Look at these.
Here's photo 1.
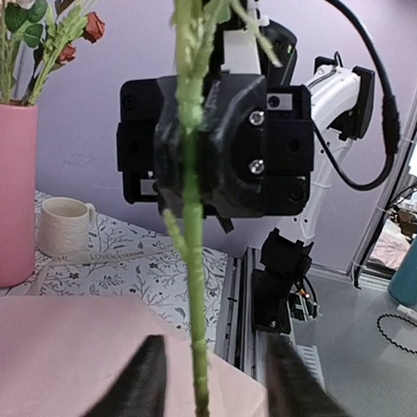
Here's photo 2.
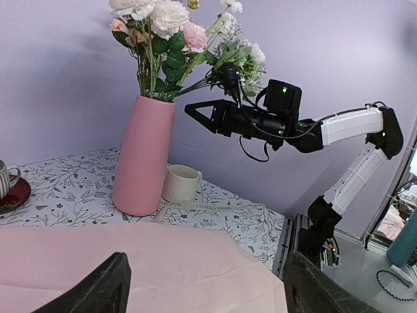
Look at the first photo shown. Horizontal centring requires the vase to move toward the right.
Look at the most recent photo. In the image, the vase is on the left.
